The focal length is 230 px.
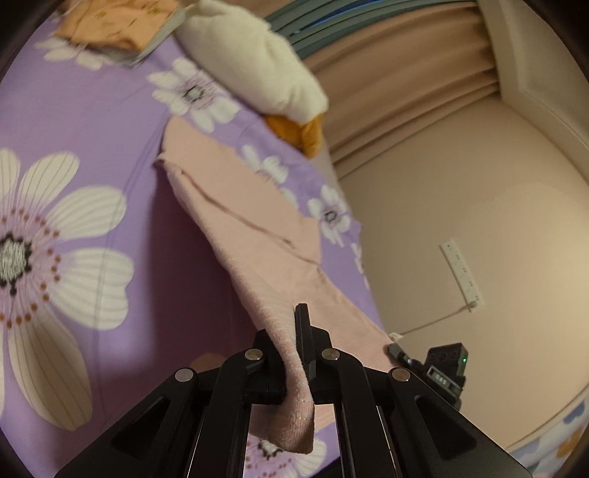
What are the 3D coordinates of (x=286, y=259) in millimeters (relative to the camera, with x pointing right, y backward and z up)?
(-12, -406, -13)

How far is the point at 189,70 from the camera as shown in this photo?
35.8 cm

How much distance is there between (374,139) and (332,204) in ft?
3.369

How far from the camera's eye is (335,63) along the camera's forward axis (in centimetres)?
94.0

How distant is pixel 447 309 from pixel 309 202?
856 mm

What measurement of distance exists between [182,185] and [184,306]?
0.141 metres

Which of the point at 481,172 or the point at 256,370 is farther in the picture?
the point at 481,172

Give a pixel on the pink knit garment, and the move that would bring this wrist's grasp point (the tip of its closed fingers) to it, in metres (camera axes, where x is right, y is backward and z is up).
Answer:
[236, 224], offset (-0.086, -0.200, 0.076)

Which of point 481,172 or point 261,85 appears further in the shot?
point 481,172

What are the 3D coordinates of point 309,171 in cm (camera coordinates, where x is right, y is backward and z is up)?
(4.7, -65.6, 24.3)

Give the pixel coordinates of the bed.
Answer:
(74, 121)

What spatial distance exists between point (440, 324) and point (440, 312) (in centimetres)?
6.3

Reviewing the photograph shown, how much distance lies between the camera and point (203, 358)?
0.605 feet

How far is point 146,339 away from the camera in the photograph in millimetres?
147

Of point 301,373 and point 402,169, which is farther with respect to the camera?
point 402,169

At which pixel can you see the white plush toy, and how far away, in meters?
[254, 63], 0.380 meters

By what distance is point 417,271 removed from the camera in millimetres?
1075

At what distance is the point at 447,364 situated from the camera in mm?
264

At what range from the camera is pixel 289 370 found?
7.4cm

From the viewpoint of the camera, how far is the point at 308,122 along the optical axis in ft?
1.728
